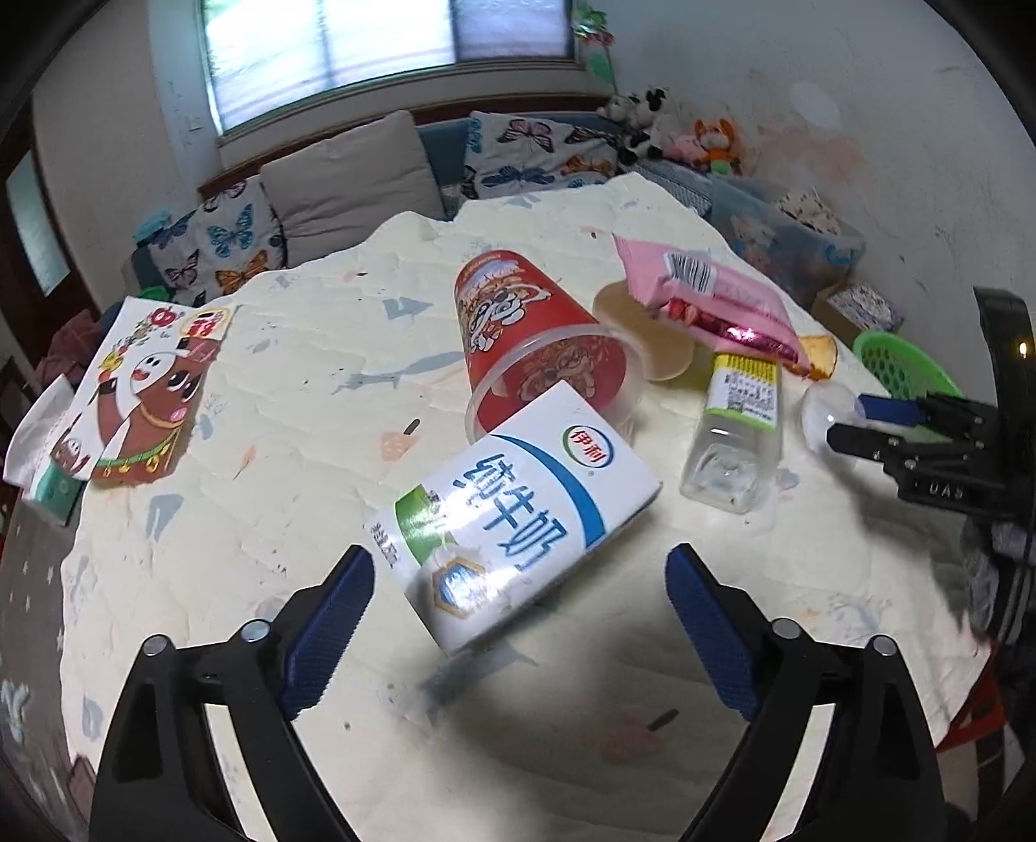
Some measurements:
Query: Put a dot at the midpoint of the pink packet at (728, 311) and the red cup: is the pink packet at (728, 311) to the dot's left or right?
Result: right
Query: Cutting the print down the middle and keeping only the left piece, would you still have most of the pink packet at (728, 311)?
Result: no
